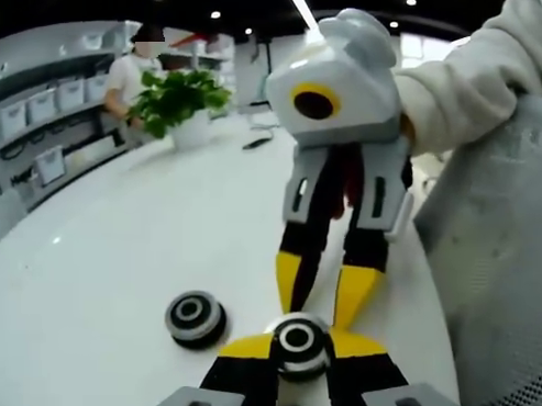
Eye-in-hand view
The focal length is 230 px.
> Is the spot at pixel [162, 367] more remote from the camera than the spot at pixel [408, 271]? (Y/N)
N
> As seen in the photo, which lies farther from the camera: the spot at pixel [309, 63] or the spot at pixel [218, 266]?
the spot at pixel [218, 266]
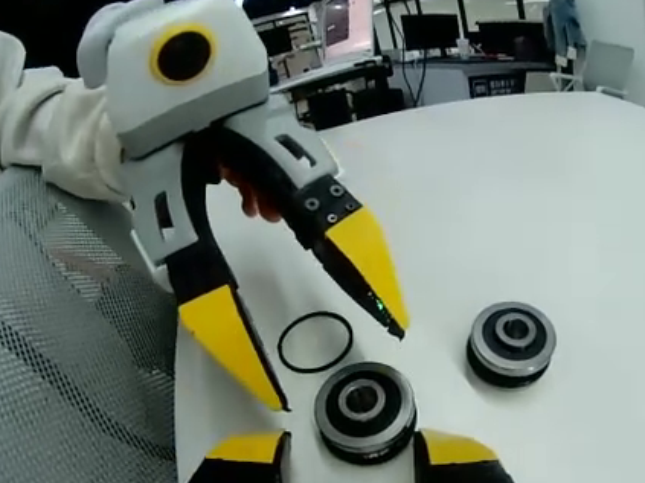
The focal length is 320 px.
> Is the spot at pixel [198, 409] more remote from the camera than the spot at pixel [345, 92]? (Y/N)
N
> As seen in the photo, which lies farther from the camera: the spot at pixel [211, 462] or the spot at pixel [305, 451]?
the spot at pixel [305, 451]
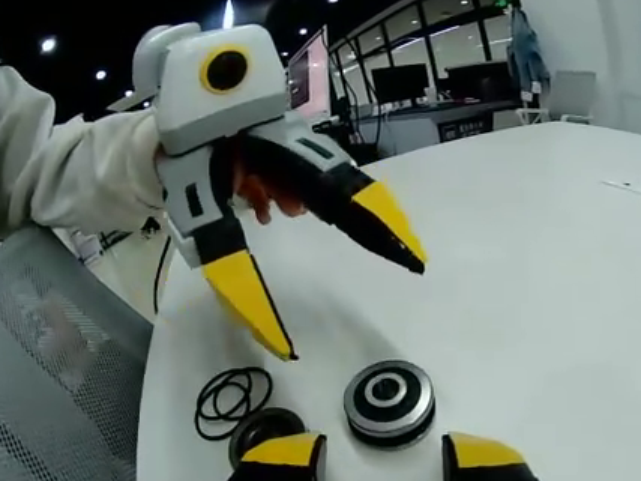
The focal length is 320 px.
> Is the spot at pixel [559, 149] more remote from the camera than the spot at pixel [515, 116]? (Y/N)
N
> As seen in the photo, which lies farther from the camera: the spot at pixel [599, 411] or the spot at pixel [164, 363]?
the spot at pixel [164, 363]
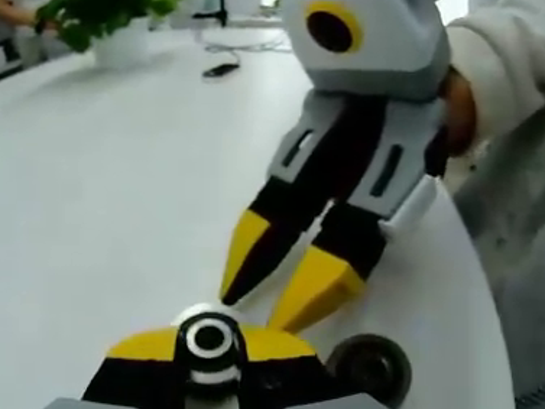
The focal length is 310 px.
> Is the spot at pixel [249, 46] more remote from the camera than the spot at pixel [211, 161]? (Y/N)
Y
> As seen in the photo, which lies farther from the camera: the spot at pixel [48, 135] or the spot at pixel [210, 357]?
the spot at pixel [48, 135]
